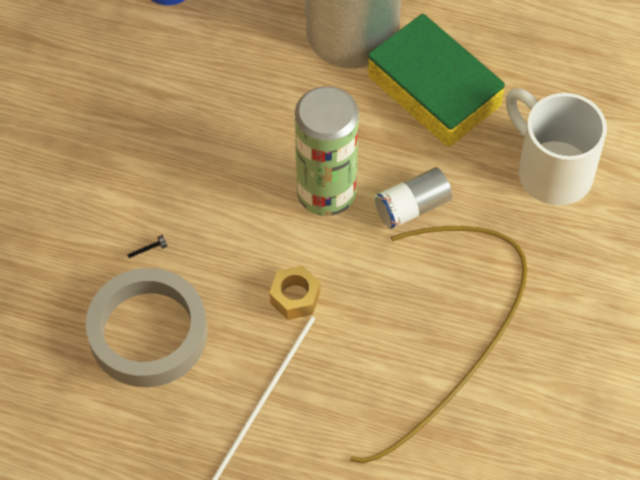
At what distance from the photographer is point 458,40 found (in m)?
1.583

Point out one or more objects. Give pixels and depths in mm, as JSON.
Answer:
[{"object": "battery", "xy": [413, 197], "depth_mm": 1464}, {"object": "can", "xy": [326, 150], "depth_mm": 1390}]

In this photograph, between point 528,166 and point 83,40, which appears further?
point 83,40

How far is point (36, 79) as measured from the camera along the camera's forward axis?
1563 millimetres

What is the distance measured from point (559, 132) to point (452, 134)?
9.6 centimetres

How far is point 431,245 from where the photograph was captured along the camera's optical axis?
4.847ft

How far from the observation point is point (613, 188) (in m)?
1.505

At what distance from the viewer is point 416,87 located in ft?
4.969

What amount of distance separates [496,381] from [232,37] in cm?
42.2

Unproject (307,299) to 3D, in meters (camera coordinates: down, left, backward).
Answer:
(0.051, 0.011, -1.429)

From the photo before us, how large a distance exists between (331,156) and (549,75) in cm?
27.5

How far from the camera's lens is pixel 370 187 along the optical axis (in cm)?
150.6

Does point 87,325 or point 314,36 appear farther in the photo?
point 314,36

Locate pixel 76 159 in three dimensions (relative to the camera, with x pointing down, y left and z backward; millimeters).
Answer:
(-73, 220, -1521)

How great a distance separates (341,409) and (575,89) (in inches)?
15.23

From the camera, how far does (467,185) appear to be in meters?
1.507

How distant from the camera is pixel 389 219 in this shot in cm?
146.5
